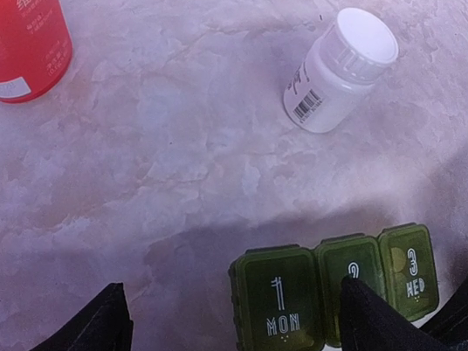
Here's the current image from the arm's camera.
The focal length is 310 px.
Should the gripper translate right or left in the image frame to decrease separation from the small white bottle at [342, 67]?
right

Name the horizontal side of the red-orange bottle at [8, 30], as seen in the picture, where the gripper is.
right

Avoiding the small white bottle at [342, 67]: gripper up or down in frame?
down

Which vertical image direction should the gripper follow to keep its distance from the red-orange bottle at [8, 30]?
down

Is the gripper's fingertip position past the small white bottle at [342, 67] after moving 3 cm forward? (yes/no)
no

